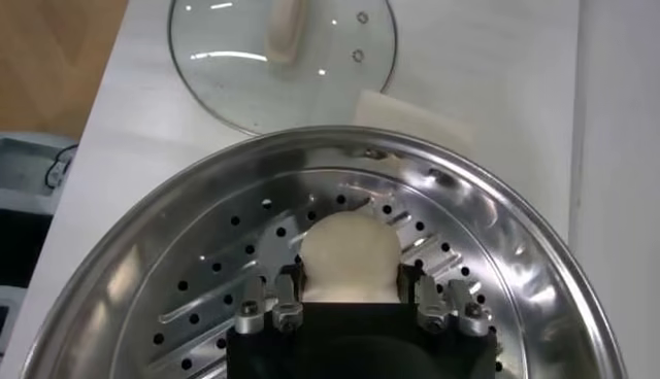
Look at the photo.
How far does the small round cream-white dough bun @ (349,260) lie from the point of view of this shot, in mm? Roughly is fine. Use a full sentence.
Seen from the camera, the small round cream-white dough bun @ (349,260) lies at a depth of 211 mm.

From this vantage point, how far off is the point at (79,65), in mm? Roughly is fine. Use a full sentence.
From the viewpoint of this photo, the point at (79,65) is 1158 mm away.

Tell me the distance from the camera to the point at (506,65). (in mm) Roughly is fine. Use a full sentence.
In camera coordinates, the point at (506,65) has a depth of 455 mm.

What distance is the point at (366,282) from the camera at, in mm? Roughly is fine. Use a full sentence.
From the lens, the point at (366,282) is about 207 mm away.

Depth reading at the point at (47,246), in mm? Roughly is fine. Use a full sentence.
Looking through the camera, the point at (47,246) is about 351 mm away.

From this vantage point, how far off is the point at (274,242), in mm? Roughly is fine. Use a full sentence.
The point at (274,242) lies at roughly 243 mm from the camera.

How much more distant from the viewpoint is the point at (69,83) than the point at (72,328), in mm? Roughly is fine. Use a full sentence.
The front-to-back separation from the point at (72,328) back to the point at (69,83) is 983 mm.

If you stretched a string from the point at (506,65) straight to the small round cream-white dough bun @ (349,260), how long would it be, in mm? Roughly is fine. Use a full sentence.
The actual distance between the point at (506,65) and the small round cream-white dough bun @ (349,260) is close to 395 mm.

